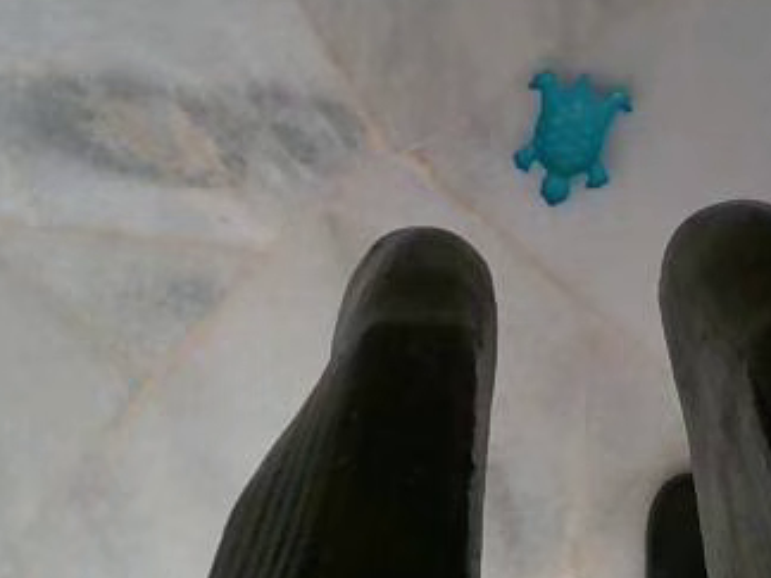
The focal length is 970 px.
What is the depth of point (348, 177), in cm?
64.6
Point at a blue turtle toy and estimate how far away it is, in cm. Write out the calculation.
Location: (569, 132)
Edges: (546, 201), (587, 75)
Span in pixels = √((587 − 546)² + (201 − 75)²) = 133 px
Actual span ≈ 8.7 cm
Depth = focal length × actual span ÷ span in pixels = 970 × 8.7 ÷ 133 = 63.5 cm
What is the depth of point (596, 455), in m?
0.614
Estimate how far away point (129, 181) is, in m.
0.662
